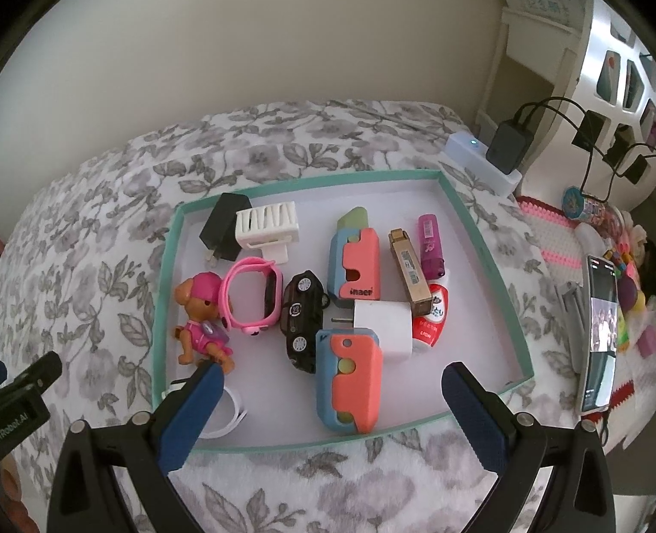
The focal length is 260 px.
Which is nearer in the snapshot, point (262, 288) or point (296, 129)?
point (262, 288)

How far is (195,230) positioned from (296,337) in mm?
176

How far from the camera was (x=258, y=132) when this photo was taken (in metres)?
0.360

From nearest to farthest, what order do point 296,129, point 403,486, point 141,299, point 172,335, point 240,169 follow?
point 403,486, point 172,335, point 141,299, point 240,169, point 296,129

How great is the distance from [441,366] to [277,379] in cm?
12.6

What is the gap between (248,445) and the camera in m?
0.152

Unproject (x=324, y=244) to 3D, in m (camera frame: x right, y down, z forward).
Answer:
(-0.003, -0.020, 0.241)

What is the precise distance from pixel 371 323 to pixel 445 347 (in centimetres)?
7.1

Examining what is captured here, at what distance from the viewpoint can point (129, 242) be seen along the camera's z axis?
0.260 m

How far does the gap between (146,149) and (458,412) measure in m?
0.574

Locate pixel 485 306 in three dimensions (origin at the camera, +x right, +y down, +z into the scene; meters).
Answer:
(0.141, 0.034, 0.205)

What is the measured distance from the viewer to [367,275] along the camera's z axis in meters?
0.199

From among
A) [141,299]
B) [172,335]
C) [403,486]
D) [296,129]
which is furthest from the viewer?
[296,129]

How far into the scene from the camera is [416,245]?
0.238m

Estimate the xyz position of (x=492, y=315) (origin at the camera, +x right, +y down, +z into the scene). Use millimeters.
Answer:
(146, 41, 198)

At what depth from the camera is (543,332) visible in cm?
18.9

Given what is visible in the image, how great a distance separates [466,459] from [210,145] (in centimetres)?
49.0

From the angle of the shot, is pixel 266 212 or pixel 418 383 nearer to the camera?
pixel 418 383

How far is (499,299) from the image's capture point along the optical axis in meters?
0.192

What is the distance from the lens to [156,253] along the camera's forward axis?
248mm

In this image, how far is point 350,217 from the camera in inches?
9.43

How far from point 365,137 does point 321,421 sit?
0.344 m

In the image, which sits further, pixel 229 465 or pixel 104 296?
pixel 104 296
